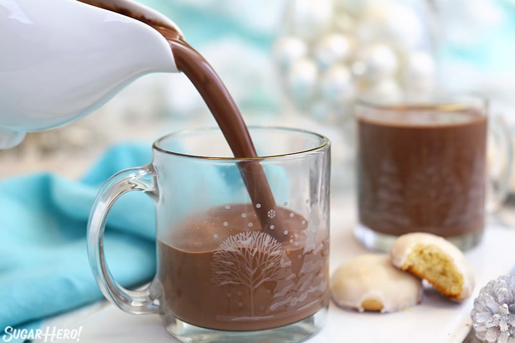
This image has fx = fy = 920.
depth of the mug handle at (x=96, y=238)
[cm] I'd say 45.2 cm.
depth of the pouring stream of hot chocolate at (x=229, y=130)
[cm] I'd say 45.6 cm.
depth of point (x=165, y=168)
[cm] I'd say 45.1 cm.
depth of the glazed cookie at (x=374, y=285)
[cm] I'd say 48.4 cm.
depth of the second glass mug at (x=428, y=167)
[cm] I'd say 56.0 cm.
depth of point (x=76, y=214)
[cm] I'd say 60.0 cm.
